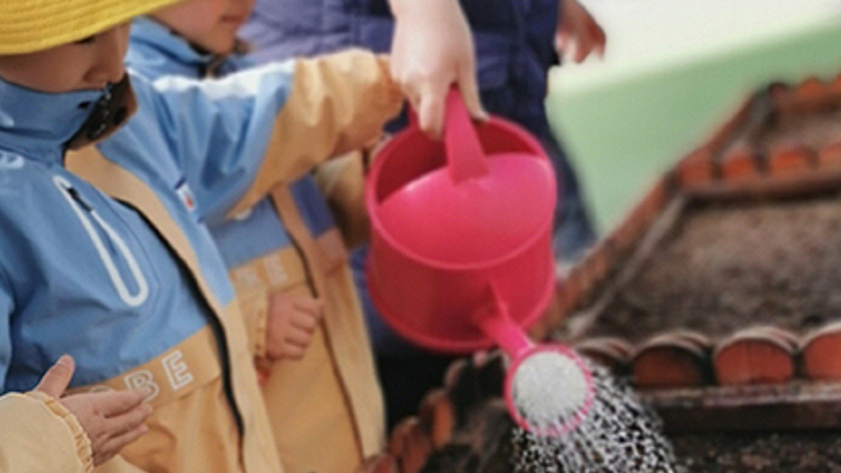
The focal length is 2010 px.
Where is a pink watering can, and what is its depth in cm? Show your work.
Position in the image: (476, 254)
Edges: (411, 120), (549, 433)
Size in pixels = √((549 - 411)² + (433 - 120)²) = 342 px
Physical size ≈ 36.9 cm
Depth = focal length × physical size / size in pixels = 2010 × 36.9 / 342 = 216.9 cm
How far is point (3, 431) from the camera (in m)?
1.60
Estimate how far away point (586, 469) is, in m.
2.31
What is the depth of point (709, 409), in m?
2.40
